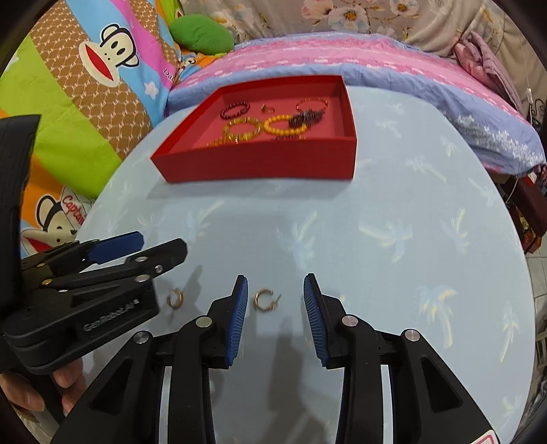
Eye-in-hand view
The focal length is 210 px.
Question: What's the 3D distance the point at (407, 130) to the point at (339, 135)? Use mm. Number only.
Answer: 113

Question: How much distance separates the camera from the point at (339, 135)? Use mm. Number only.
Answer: 253

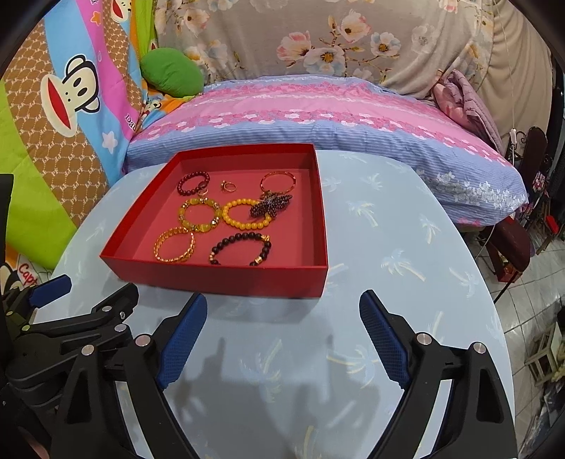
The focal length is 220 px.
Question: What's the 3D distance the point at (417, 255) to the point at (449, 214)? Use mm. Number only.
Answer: 375

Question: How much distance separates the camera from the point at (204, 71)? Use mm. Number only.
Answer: 855

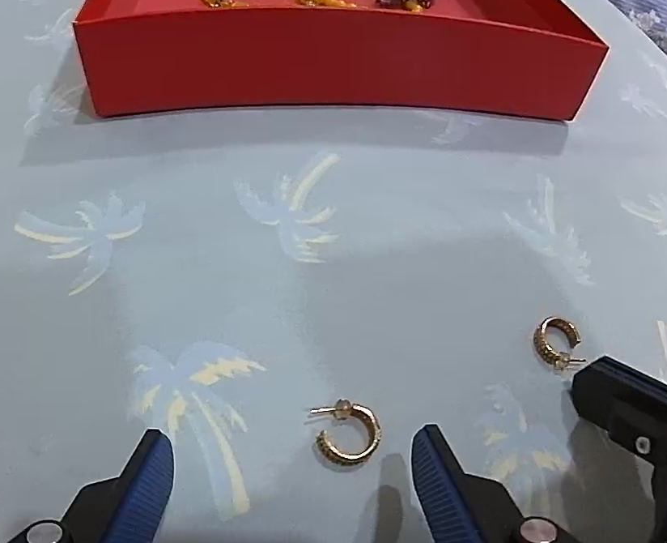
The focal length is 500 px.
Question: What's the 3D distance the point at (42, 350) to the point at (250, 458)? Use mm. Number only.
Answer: 75

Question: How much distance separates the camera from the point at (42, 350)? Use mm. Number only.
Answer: 137

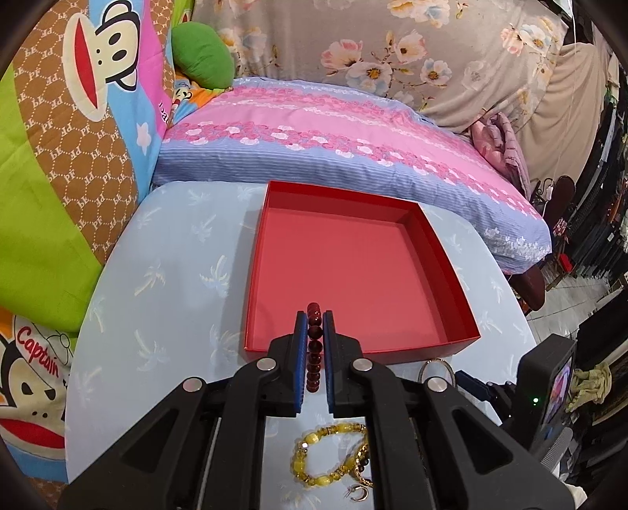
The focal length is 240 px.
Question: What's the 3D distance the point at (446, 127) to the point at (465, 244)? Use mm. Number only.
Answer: 996

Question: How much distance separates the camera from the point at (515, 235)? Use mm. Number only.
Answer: 535

